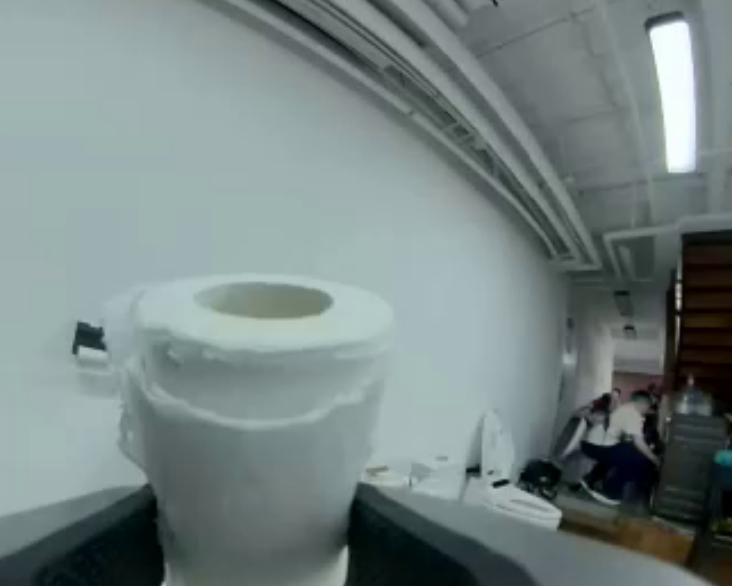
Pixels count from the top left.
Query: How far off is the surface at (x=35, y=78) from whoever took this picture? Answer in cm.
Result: About 65.1 centimetres from the camera.
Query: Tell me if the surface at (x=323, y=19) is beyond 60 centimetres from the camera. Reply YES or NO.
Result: YES.
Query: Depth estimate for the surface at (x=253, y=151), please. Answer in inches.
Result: Roughly 48.9 inches from the viewpoint.
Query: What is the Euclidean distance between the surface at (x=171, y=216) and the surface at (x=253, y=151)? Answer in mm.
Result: It's about 445 millimetres.
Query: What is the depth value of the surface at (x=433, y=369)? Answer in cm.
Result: About 202.3 centimetres.
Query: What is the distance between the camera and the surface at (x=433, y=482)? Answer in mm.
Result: Roughly 1605 millimetres.
